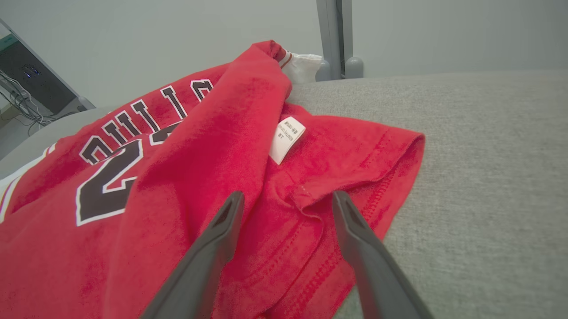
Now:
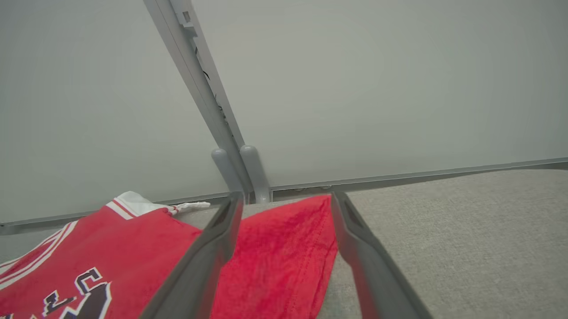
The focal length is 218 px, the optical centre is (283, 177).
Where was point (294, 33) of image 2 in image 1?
out of view
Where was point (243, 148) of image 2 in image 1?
[349, 60]
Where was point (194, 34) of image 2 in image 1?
out of view
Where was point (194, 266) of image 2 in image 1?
on the gripper
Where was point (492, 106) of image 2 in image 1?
out of view
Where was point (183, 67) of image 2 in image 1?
out of view
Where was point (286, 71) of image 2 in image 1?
out of view
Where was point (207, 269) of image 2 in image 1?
on the gripper
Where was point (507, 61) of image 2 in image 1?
out of view
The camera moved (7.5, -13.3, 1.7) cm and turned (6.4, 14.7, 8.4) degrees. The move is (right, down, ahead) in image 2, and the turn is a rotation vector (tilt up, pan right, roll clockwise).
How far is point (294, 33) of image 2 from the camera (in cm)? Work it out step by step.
Match in image 1: out of view, so can't triangulate
Estimated depth: about 33.3 cm
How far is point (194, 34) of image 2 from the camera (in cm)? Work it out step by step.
Match in image 1: out of view, so can't triangulate
Estimated depth: about 33.9 cm
